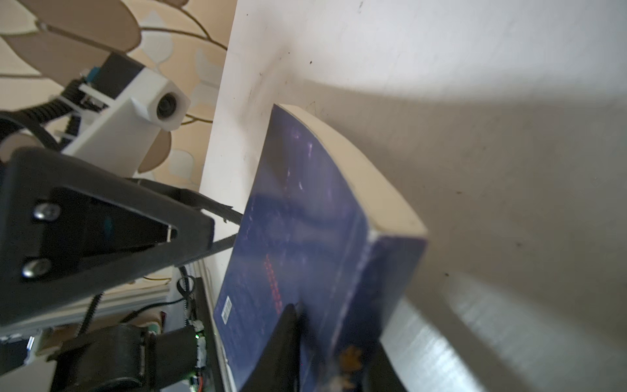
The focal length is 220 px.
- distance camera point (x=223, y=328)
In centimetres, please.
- From where the picture was taken, point (x=223, y=328) is about 16 cm away.
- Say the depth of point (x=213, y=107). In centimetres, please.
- The distance between the lens and point (x=213, y=107) is 47 cm.
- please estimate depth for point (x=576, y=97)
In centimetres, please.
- From where the picture was taken, point (x=576, y=97) is about 7 cm away.
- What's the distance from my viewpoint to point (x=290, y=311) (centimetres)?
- The distance between the lens and point (x=290, y=311) is 8 cm.
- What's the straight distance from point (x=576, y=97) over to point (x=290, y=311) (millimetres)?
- Between point (x=576, y=97) and point (x=290, y=311), the distance is 115 mm.
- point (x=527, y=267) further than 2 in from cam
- yes
